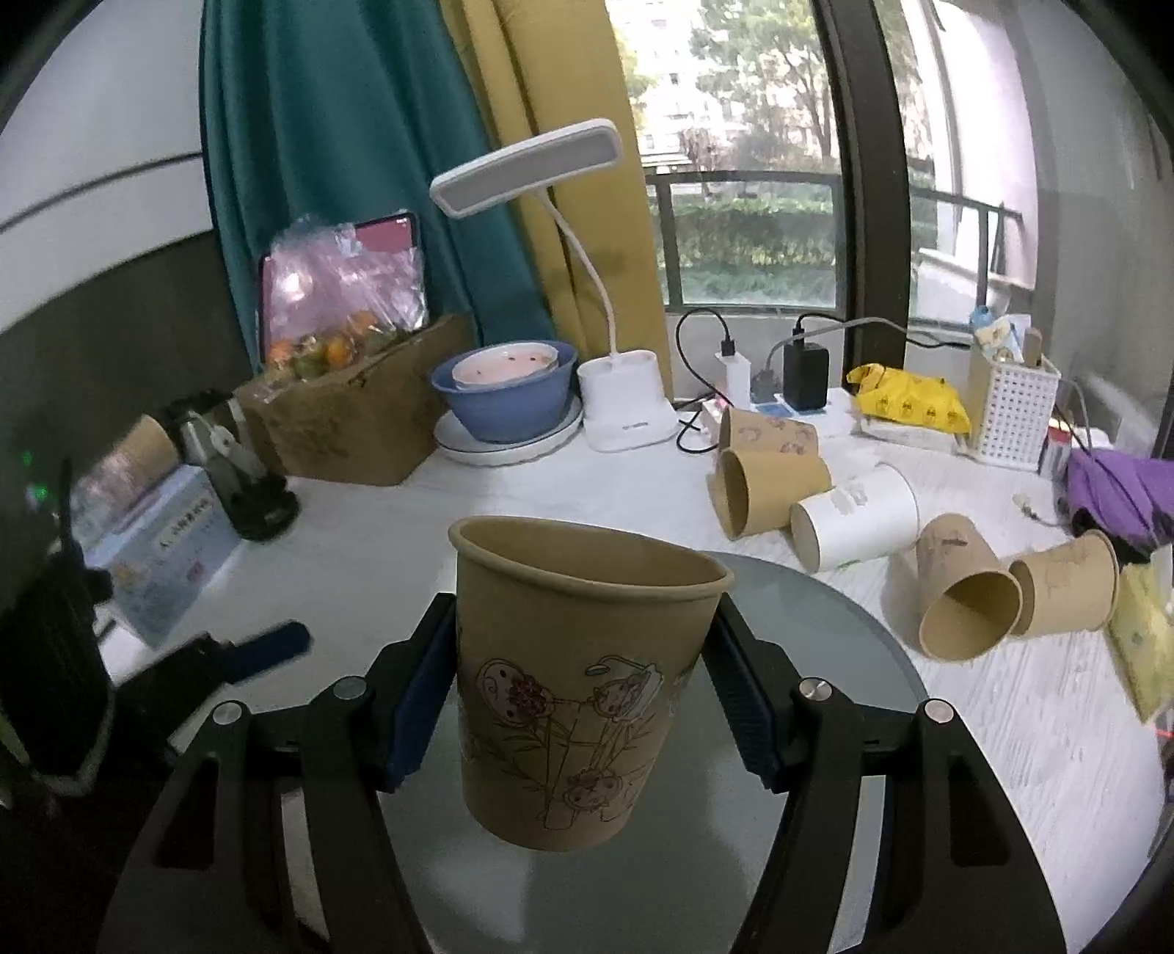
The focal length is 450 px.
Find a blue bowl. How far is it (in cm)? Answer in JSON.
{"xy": [511, 412], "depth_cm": 45.6}
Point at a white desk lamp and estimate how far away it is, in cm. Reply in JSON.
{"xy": [625, 405], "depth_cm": 49.5}
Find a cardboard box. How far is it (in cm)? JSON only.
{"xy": [360, 422], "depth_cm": 42.3}
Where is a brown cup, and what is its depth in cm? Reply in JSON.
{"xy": [580, 627], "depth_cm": 7.8}
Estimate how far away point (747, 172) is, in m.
0.452
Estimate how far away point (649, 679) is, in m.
0.084
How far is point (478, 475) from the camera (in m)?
0.471
